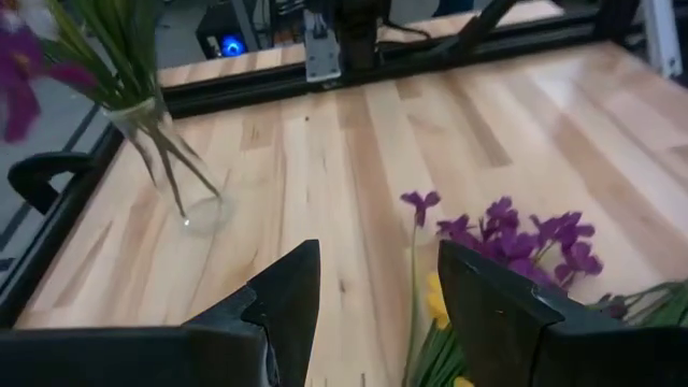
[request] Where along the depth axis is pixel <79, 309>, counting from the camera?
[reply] Approximately 0.315 m.
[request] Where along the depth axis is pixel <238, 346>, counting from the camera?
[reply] Approximately 0.048 m.
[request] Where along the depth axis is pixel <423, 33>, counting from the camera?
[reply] Approximately 0.540 m.
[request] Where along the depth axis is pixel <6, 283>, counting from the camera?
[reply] Approximately 0.328 m.
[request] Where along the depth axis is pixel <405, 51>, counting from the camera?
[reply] Approximately 0.527 m.
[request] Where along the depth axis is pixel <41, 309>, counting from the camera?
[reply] Approximately 0.322 m.
